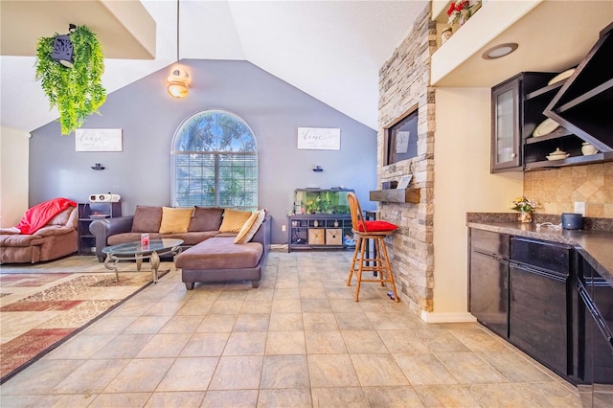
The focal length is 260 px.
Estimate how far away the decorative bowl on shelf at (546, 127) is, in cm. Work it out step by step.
Endpoints: (534, 137), (555, 121)
Physical span ≈ 19.5 cm
Apparent span = √((555 − 534)² + (137 − 121)²) = 26 px
Depth = focal length × physical span ÷ apparent span = 260 × 19.5 ÷ 26 = 195.0 cm
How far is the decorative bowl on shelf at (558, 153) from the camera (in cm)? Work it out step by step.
Endpoints: (546, 157), (569, 153)
Physical span ≈ 16.3 cm
Apparent span = √((569 − 546)² + (157 − 153)²) = 23 px
Depth = focal length × physical span ÷ apparent span = 260 × 16.3 ÷ 23 = 184.3 cm
